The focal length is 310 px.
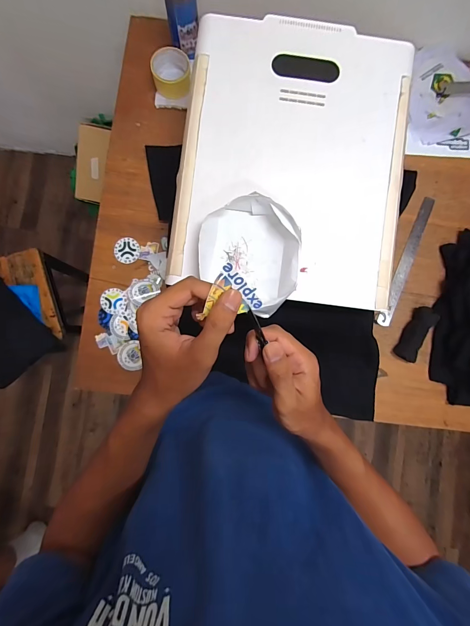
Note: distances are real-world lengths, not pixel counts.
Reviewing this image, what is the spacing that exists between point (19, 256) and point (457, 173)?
1.226 meters

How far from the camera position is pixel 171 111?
723 millimetres

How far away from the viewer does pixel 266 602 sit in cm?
21.8

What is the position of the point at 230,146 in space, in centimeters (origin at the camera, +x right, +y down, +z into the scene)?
(-0.8, -29.9, 54.8)

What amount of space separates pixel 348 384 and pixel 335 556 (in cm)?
44.0

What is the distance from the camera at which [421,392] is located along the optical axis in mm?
706

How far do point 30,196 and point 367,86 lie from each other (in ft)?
5.232

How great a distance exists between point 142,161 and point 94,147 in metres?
0.588

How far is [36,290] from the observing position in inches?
36.83

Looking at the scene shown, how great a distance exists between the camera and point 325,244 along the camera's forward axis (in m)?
0.548

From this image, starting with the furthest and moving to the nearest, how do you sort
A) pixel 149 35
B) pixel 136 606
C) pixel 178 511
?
pixel 149 35 > pixel 178 511 > pixel 136 606

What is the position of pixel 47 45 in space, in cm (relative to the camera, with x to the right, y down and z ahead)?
(-79.8, -113.6, 129.9)

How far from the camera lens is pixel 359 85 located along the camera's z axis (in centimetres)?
55.5

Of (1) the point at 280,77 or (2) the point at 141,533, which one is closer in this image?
(2) the point at 141,533

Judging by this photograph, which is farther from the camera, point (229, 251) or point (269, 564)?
point (229, 251)

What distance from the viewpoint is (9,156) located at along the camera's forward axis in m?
1.519

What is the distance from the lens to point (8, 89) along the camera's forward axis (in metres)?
1.373

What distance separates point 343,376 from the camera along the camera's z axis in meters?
0.669

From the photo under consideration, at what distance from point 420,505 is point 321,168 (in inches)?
65.54

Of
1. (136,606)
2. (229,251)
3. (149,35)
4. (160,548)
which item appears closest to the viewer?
(136,606)

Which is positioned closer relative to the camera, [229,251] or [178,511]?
[178,511]

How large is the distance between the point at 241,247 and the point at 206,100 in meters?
0.273

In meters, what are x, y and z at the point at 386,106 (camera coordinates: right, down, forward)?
(0.272, -0.372, 0.551)
